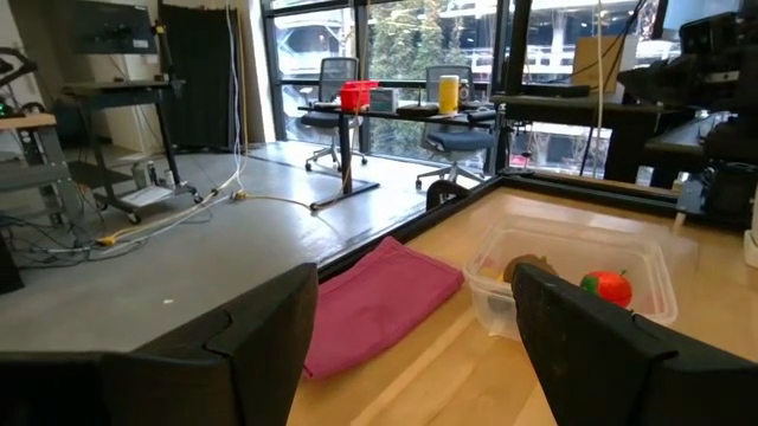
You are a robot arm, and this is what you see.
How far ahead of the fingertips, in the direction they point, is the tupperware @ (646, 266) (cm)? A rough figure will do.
I'd say 25 cm.
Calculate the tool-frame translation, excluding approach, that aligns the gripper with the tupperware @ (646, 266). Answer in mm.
The in-plane displacement from the gripper axis to the tupperware @ (646, 266) amounts to 257 mm to the right and 124 mm down.
